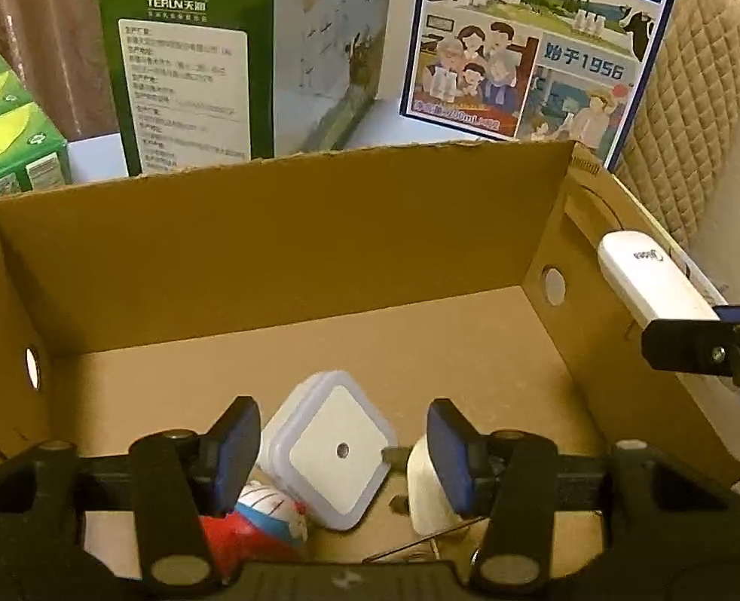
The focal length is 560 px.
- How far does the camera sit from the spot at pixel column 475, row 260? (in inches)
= 14.3
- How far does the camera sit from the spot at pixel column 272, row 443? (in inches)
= 9.6
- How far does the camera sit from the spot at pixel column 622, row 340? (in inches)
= 11.7
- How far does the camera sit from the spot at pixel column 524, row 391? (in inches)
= 13.5
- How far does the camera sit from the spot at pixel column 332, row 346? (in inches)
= 13.8
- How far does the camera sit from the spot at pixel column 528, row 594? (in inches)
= 2.3
